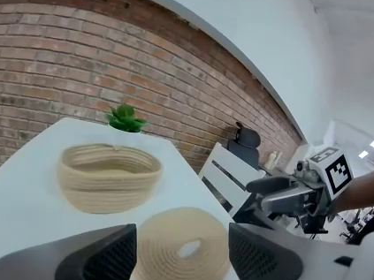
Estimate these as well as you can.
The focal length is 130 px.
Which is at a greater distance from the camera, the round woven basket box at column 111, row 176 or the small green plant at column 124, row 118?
The small green plant.
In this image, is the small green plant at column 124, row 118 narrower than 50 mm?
No.
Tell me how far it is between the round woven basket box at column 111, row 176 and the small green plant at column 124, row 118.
234 mm.
